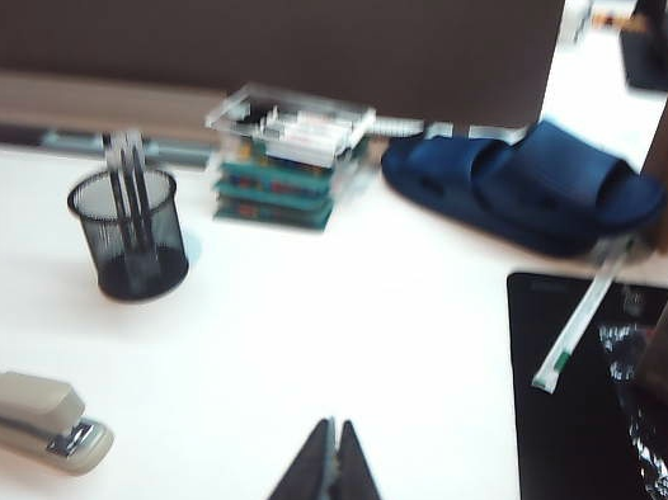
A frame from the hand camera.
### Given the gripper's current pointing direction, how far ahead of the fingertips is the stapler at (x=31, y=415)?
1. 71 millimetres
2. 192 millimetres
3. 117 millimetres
2

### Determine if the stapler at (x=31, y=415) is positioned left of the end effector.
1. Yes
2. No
1

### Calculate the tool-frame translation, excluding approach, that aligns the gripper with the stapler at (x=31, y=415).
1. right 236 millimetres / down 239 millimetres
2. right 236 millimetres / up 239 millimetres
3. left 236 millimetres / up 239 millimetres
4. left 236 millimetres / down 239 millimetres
4

